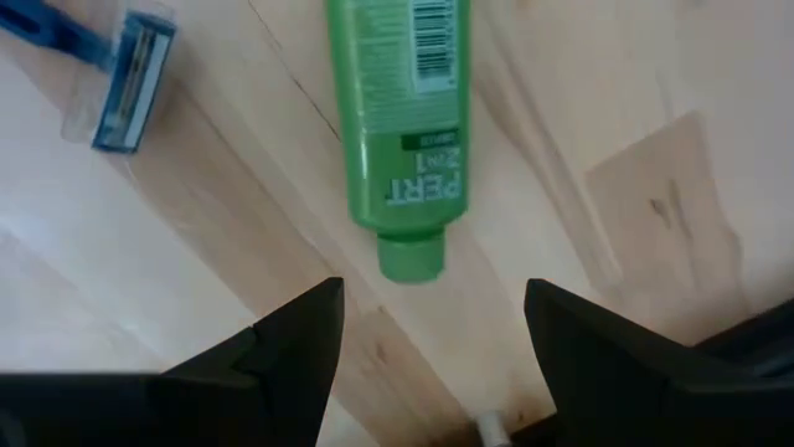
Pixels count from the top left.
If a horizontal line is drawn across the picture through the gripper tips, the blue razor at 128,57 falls above it.
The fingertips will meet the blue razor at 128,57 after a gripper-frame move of 0.08 meters to the left, 0.06 meters up and 0.01 meters forward.
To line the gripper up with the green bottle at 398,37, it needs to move 0.01 meters to the left.
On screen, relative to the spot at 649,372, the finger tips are higher.
